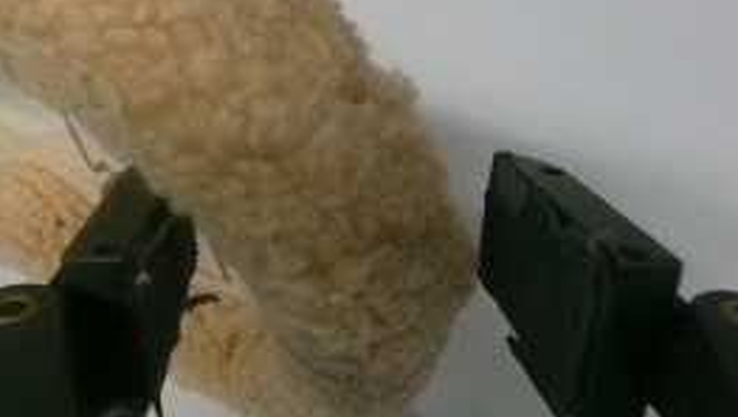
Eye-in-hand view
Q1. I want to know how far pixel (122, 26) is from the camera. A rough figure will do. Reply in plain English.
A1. About 0.06 m.

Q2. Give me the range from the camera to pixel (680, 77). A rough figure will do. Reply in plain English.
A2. Depth: 0.19 m.

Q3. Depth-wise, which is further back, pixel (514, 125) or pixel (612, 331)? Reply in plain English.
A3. Pixel (514, 125) is further away.

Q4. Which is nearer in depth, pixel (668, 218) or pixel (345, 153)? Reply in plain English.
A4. Pixel (345, 153) sits closer.

